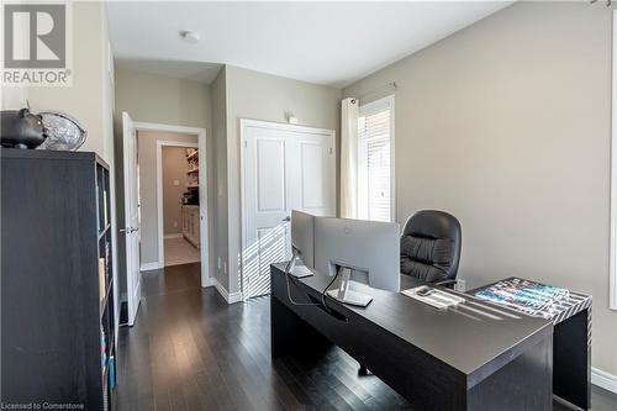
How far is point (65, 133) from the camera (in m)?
1.612
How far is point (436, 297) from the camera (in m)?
1.519
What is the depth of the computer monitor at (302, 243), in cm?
167.2
